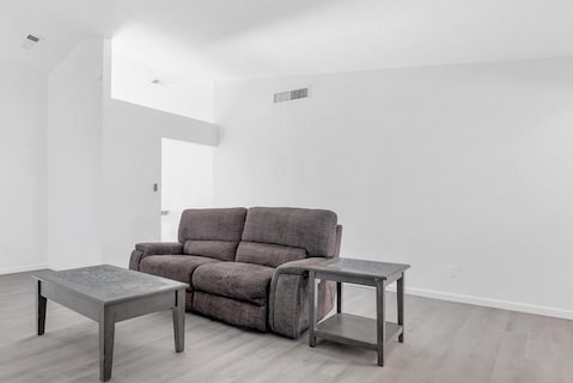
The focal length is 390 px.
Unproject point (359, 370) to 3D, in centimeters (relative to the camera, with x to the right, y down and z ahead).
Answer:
(45, 114, 250)

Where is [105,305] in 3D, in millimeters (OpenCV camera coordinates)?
(-1051, 663, 2149)

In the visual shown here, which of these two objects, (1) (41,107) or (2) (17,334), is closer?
(2) (17,334)

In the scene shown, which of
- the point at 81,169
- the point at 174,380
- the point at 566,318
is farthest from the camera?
the point at 81,169

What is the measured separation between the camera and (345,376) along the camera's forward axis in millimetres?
2403

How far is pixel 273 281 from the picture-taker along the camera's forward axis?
121 inches

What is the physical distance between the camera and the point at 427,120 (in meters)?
4.52

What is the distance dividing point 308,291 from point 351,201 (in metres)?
2.09

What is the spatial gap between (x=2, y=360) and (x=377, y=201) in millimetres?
3919

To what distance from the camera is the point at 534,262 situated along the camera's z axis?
13.2 feet

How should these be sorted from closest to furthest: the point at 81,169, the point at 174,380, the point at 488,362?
1. the point at 174,380
2. the point at 488,362
3. the point at 81,169

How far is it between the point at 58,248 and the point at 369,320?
4337 mm

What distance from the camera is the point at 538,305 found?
398cm

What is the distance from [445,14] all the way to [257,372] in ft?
10.3

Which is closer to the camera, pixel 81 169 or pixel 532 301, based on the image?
pixel 532 301

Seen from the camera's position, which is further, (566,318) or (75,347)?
(566,318)

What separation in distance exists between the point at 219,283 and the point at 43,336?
4.59 ft

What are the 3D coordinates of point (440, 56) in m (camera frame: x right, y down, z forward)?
(1.58, -1.40, 4.26)

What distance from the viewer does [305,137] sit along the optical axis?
207 inches

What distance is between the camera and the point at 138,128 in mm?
4804

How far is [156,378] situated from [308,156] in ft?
11.7

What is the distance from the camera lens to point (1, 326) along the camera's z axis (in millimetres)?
2953

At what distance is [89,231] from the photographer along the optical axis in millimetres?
4555
